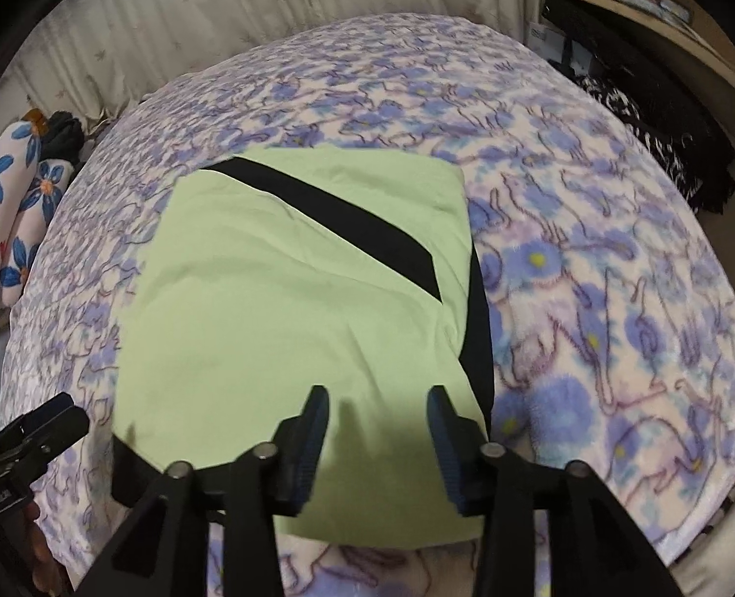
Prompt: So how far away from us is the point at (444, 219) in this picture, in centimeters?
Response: 21.0 centimeters

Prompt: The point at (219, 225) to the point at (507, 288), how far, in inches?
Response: 9.2 inches

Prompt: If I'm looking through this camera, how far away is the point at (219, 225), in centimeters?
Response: 22.2 centimeters

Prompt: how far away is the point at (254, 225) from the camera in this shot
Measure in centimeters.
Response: 21.9 centimeters

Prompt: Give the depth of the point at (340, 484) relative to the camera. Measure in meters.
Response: 0.128 meters

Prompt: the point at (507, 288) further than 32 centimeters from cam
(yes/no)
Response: No

